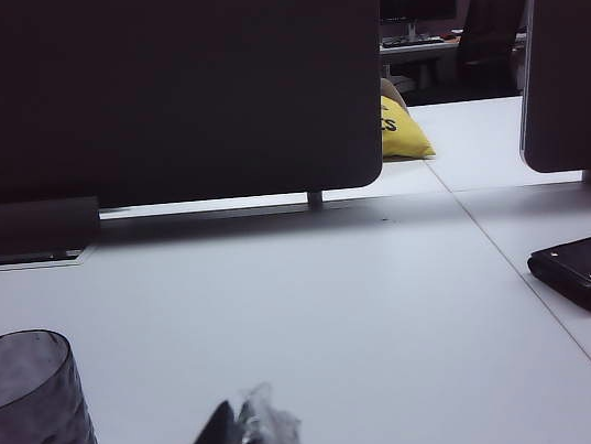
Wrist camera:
Would a 5 cm advance of the TCP along its approach vector fall short of the cup? Yes or no?
Answer: Yes
Give me the side offset to the cup, measured from the fingertips. Report lengths in centimetres. Tell me briefly.
Answer: The TCP must translate sideways to align with the cup, by 13.1 cm left.
